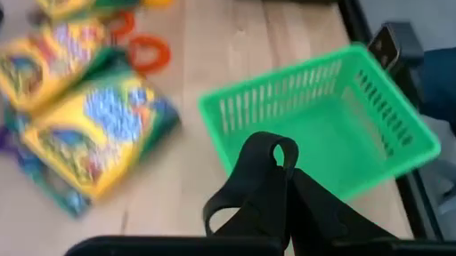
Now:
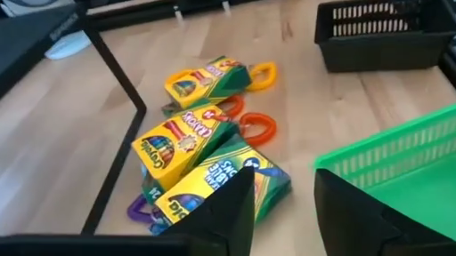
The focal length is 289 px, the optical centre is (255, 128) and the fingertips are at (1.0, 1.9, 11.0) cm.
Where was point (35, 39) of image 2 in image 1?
out of view
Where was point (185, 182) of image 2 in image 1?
[60, 116]
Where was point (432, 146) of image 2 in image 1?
[312, 87]
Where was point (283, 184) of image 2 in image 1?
[169, 120]
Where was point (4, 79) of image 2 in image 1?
out of view
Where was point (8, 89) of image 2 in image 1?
out of view
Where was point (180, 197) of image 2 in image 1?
[54, 134]
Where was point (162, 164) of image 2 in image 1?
[28, 93]
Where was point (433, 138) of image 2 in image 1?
[314, 80]
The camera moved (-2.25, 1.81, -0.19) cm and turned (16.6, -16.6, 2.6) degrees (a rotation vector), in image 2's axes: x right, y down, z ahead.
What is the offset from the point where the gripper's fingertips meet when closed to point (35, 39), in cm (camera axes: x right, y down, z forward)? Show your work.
Match in image 1: out of view, so can't triangulate
Estimated depth ≈ 25.1 cm
Right of the camera ≈ -19.4 cm
Down from the camera ≈ -7.9 cm
Offset = (right, down, depth) − fingertips = (-19.4, -7.9, 25.1) − (1.0, 1.9, 11.0) = (-20.4, -9.8, 14.1) cm
Between the fingers? no
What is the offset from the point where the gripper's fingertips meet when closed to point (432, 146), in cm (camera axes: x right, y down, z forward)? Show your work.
Match in image 1: (312, 87)
Lens distortion: small, but the parallax is too slight for a reliable depth
Estimated depth ≈ 24.6 cm
Right of the camera = (x − centre x) × depth / focal length = (432 − 255) × 24.6 / 289 = 15.1 cm
Down from the camera = (y − centre y) × depth / focal length = (146 − 128) × 24.6 / 289 = 1.5 cm
Offset = (right, down, depth) − fingertips = (15.1, 1.5, 24.6) − (1.0, 1.9, 11.0) = (14.1, -0.4, 13.6) cm
Between the fingers? no
